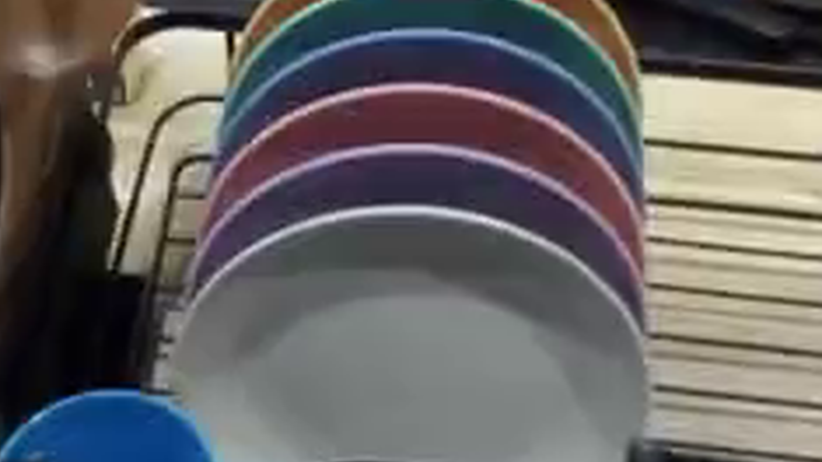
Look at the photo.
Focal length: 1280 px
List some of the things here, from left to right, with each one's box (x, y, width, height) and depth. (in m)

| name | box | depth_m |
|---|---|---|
| purple plate | [185, 144, 459, 185] | 0.422 |
| purple plate | [213, 32, 431, 171] | 0.462 |

